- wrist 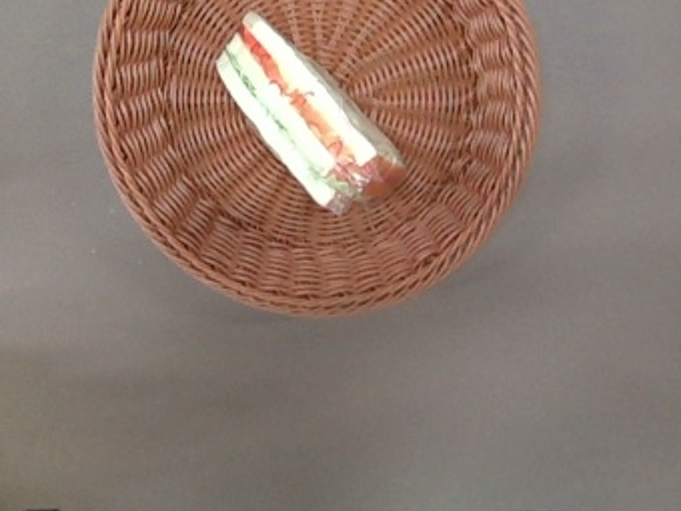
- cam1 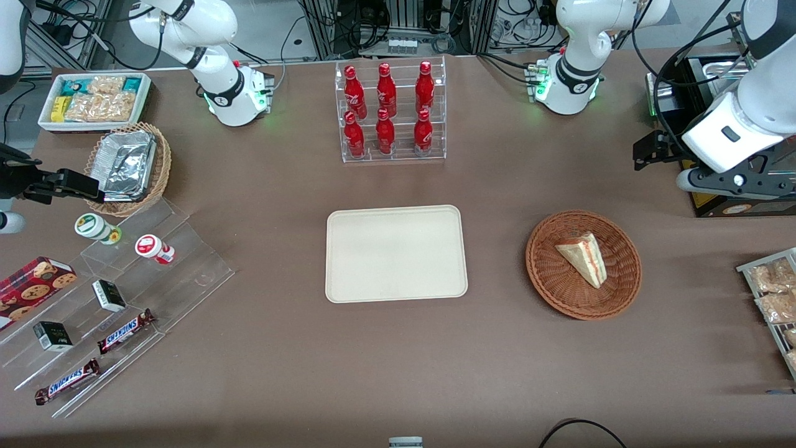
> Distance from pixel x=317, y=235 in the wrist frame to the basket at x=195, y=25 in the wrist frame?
170 millimeters
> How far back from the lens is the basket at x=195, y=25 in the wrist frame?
537 millimeters
